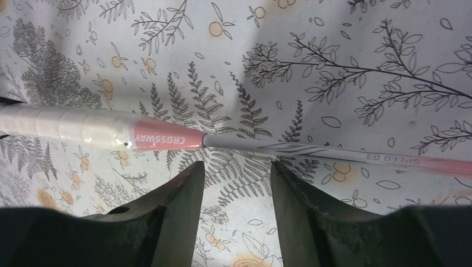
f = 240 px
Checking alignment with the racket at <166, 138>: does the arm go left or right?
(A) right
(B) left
(B) left
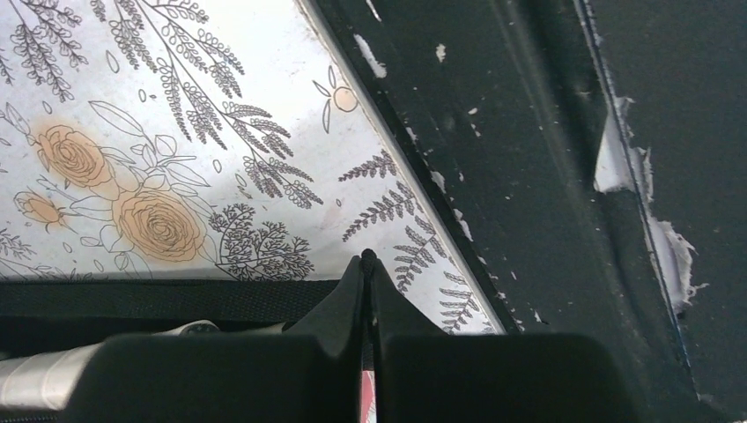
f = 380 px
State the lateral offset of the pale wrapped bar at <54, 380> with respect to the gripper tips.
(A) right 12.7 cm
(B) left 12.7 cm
(B) left 12.7 cm
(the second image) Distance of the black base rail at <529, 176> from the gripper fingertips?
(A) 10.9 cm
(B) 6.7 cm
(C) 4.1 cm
(B) 6.7 cm
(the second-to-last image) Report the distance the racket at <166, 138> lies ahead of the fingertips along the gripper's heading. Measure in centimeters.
0.6 cm
